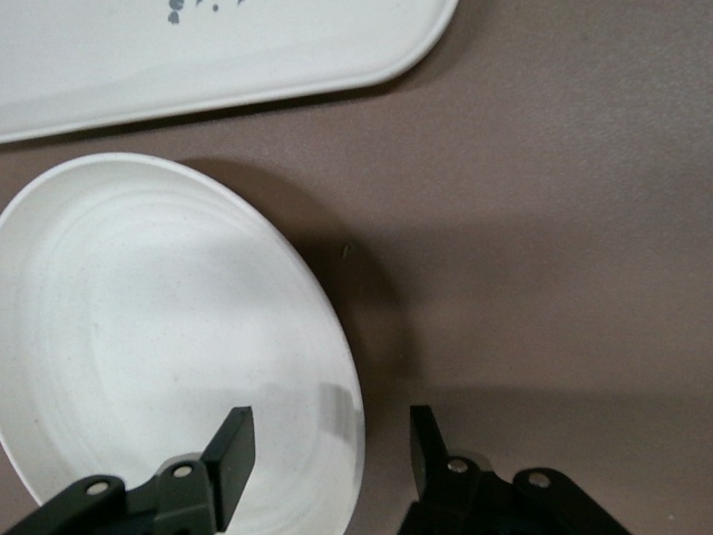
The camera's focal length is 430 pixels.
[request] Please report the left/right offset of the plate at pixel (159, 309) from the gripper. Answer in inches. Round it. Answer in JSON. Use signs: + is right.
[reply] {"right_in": -3}
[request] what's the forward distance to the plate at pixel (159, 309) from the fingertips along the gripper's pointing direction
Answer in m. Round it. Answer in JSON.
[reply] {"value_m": 0.04}
